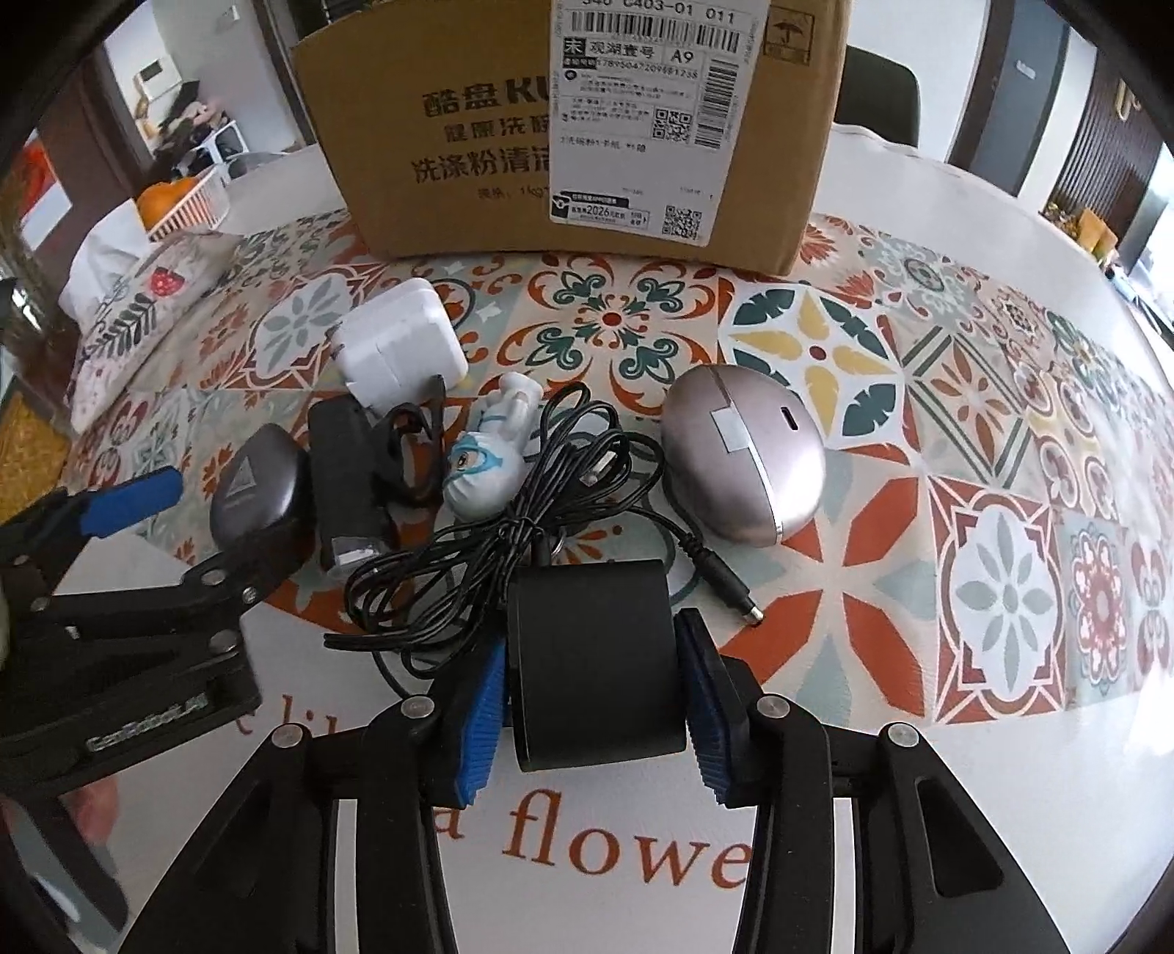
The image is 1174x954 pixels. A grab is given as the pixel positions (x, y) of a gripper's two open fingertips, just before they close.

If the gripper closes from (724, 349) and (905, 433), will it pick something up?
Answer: No

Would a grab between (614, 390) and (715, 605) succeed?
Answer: No

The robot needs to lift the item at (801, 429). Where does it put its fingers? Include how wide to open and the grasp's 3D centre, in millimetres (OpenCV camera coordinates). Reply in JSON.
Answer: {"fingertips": [[625, 418], [839, 520]], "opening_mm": 81, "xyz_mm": [46, -13, 145]}

